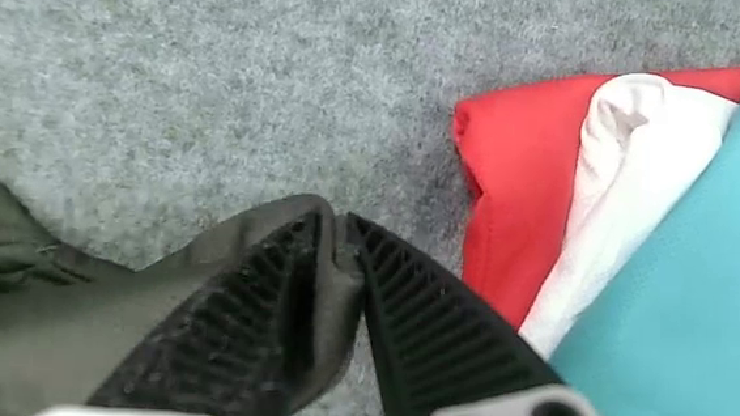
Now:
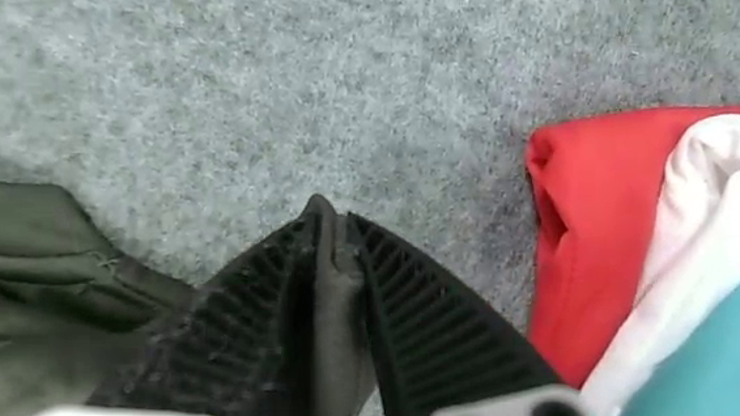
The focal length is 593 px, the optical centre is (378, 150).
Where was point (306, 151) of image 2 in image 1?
[238, 135]
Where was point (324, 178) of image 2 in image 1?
[257, 161]
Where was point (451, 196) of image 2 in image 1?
[383, 172]
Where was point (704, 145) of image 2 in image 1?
[611, 107]
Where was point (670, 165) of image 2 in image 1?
[584, 129]
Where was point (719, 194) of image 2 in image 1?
[626, 150]
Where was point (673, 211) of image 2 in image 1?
[589, 171]
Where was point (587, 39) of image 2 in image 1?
[507, 16]
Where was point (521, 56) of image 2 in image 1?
[442, 35]
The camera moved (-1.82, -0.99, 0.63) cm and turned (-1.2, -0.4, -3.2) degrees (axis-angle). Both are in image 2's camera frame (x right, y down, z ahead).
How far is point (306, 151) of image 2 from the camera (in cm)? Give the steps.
Match in image 1: (238, 135)
Lens distortion: small
Corrected for the turn = (238, 135) rotated by (1.2, 0.4, 3.2) degrees = (244, 115)
Shift in x = 244 − 306 = -62 px
Pixels from centre = 244 − 378 = -134 px
Depth = (focal length × move right − pixels from centre × move ahead) / shift = (593 × (-1.82) − (-134) × 0.63) / (-62) = (-1079.26 − (-84.42)) / (-62) = -994.84 / (-62) = 16.0 cm
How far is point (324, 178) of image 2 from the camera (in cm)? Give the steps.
Match in image 1: (257, 161)
Lens distortion: small
Corrected for the turn = (257, 161) rotated by (1.2, 0.4, 3.2) degrees = (261, 142)
Shift in x = 261 − 324 = -63 px
Pixels from centre = 261 − 378 = -117 px
Depth = (focal length × move right − pixels from centre × move ahead) / shift = (593 × (-1.82) − (-117) × 0.63) / (-63) = (-1079.26 − (-73.71)) / (-63) = -1005.55 / (-63) = 16.0 cm
